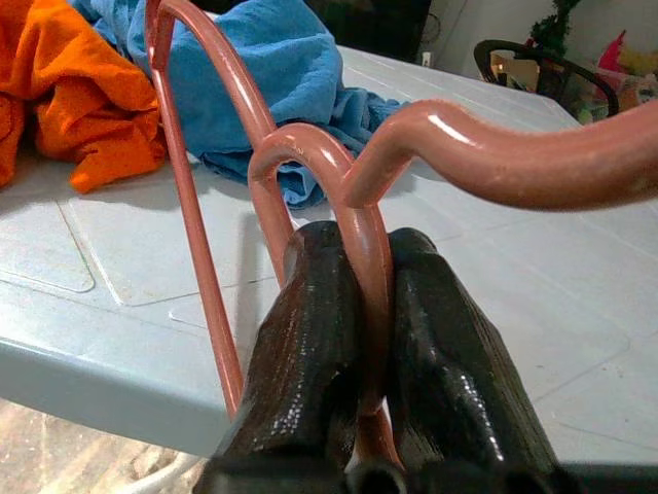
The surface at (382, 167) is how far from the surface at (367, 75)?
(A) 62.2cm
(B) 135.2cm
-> A
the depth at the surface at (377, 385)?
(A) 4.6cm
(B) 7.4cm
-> B
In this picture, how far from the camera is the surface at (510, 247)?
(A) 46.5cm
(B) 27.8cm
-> B
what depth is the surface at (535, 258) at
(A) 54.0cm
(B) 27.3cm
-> B
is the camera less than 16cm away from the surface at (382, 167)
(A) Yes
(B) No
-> A
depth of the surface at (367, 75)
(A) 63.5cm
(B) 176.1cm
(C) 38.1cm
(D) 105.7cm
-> A
